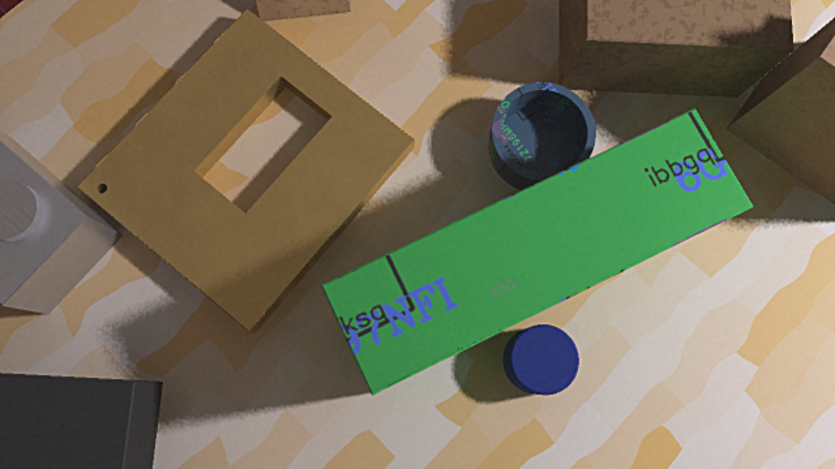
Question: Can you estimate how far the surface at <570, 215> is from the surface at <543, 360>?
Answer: 9 centimeters

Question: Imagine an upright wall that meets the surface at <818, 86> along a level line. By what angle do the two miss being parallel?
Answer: 0°

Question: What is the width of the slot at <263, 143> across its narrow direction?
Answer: 4 centimeters

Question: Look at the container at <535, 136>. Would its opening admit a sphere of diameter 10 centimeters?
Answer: no

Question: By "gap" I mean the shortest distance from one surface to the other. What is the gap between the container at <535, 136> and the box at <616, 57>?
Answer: 1 centimeter

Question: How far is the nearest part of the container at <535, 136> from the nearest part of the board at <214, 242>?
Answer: 4 centimeters

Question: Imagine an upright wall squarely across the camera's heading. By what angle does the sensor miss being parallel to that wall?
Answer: 78°

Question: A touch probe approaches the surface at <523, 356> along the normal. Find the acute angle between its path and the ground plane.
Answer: 90°

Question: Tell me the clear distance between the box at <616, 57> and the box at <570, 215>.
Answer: 4 centimeters

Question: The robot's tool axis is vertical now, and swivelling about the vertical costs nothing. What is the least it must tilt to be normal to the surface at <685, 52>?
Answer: 90°

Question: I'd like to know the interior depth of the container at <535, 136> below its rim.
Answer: 2 centimeters

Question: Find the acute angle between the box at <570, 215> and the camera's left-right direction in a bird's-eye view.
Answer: 26°

